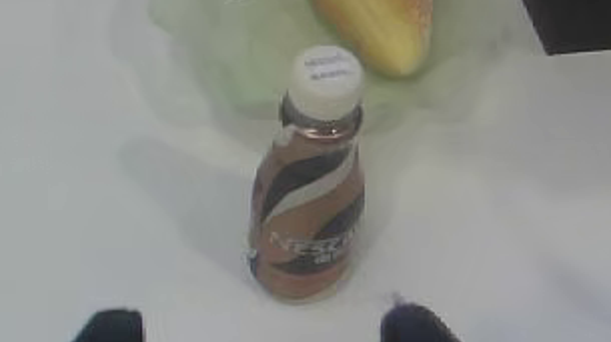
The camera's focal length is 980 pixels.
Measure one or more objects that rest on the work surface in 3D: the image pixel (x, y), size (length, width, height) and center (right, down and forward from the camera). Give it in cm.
- brown bottle: [309, 185]; [4.5, 4.3, 16.4]; [0.1, 1.7, 47.6] cm

